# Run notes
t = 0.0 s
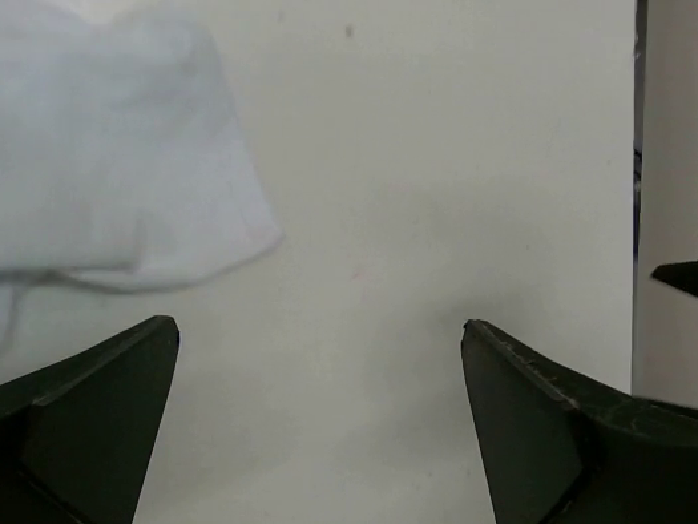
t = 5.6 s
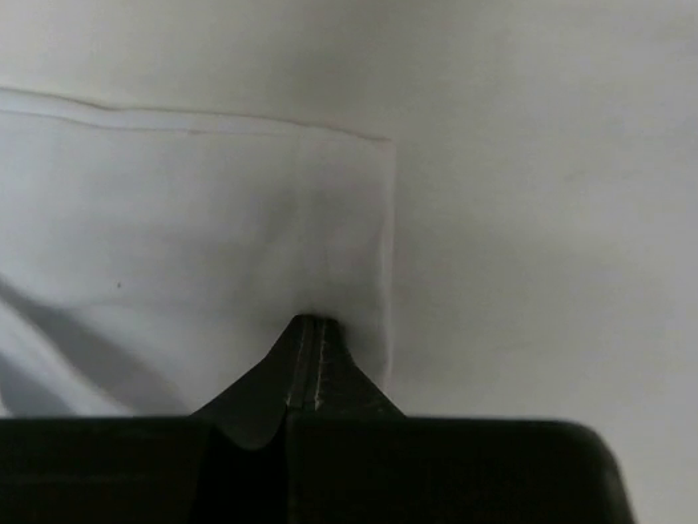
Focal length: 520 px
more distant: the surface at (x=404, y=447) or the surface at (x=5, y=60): the surface at (x=5, y=60)
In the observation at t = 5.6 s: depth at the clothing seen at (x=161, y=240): 0.132 meters
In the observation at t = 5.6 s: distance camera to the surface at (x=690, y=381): 0.149 meters
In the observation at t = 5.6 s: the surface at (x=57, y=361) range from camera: 0.154 meters
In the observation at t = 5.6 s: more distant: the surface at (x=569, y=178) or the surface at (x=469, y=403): the surface at (x=469, y=403)
